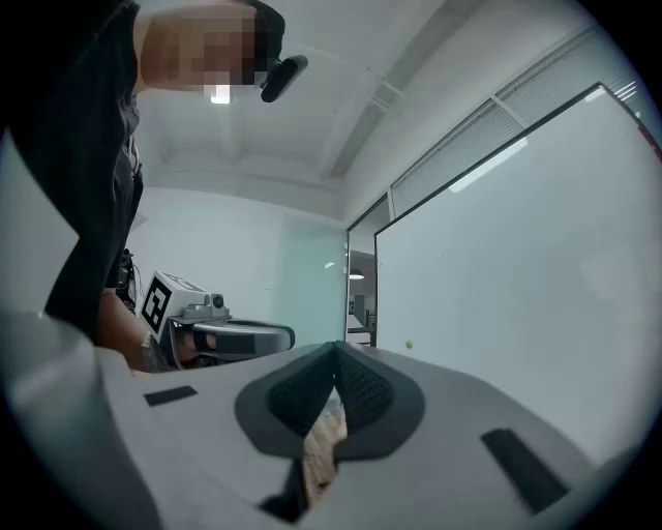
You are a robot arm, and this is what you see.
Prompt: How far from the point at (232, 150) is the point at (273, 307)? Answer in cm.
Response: 231.5 cm

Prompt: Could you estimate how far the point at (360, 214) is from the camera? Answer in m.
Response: 1.879 m

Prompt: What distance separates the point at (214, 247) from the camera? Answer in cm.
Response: 159.8 cm

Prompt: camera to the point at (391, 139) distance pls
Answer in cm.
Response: 137.9 cm

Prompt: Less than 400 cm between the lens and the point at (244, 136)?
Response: yes

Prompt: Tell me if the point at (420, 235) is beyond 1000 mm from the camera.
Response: no

